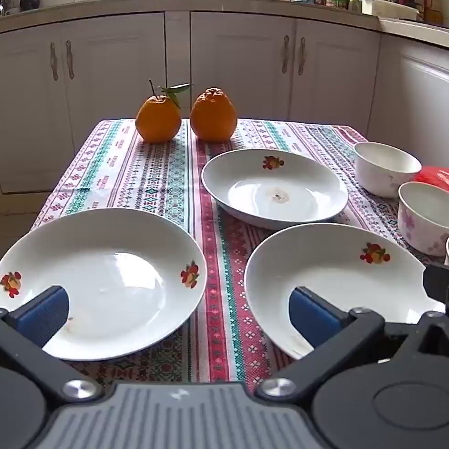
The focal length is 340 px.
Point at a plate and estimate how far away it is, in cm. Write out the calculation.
Location: (272, 189)
Opposite edges: (201, 178), (347, 201)
Size in the image = √((347 - 201)² + (201 - 178)²) = 148 px
Physical size ≈ 17.6 cm
Distance from the camera = focal length · physical size / size in the image = 340 · 17.6 / 148 = 40.4 cm
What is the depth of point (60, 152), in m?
1.261
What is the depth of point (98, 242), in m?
0.332
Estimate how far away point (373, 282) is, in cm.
27.9
